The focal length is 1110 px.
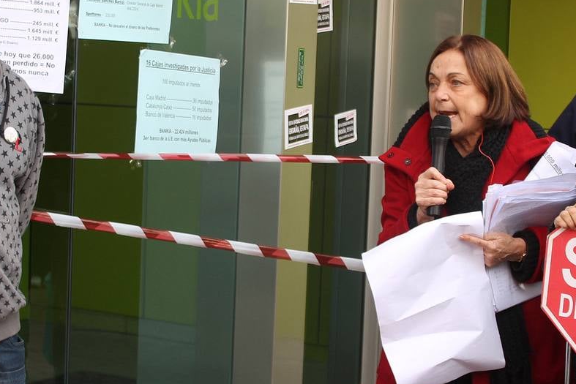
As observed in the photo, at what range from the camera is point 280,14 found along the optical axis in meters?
4.43

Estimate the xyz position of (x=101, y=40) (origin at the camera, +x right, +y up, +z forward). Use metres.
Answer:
(-0.63, 0.51, 3.72)

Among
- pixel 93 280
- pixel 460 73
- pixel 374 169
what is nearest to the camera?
pixel 460 73

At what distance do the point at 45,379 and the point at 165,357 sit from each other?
26.1 inches

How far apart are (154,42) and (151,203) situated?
0.59 metres

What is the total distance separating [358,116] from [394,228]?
8.51 feet

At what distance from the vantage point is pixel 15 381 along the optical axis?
2791 mm

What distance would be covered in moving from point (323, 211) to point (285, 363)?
124 centimetres

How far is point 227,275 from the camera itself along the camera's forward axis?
4.45 metres

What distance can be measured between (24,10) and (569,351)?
6.12ft

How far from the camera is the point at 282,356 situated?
14.8 feet

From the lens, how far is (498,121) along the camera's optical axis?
3.19m

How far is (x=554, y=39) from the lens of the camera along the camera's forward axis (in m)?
7.58

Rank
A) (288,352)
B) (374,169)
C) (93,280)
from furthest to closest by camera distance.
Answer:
(374,169) > (288,352) > (93,280)

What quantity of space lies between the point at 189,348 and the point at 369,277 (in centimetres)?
150

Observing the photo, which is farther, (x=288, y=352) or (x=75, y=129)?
(x=288, y=352)

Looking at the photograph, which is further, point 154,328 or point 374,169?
point 374,169

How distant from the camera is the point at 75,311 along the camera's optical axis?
3727 millimetres

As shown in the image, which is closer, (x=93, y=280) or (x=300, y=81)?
(x=93, y=280)

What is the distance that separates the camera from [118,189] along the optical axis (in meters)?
3.91

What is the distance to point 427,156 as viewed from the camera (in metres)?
3.25

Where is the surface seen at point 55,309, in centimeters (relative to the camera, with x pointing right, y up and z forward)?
(-77, -39, 365)

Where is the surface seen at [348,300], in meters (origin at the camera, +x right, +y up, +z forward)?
(0.32, -0.58, 5.89)
